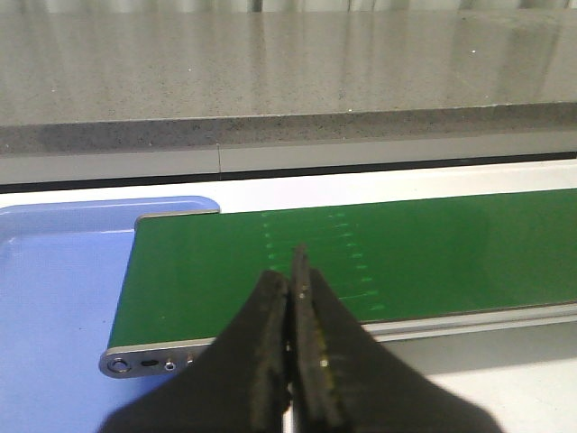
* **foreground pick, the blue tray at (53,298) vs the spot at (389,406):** The spot at (389,406)
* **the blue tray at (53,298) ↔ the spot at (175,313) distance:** 7 inches
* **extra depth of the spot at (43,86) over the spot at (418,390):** 22 inches
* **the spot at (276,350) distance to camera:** 3 inches
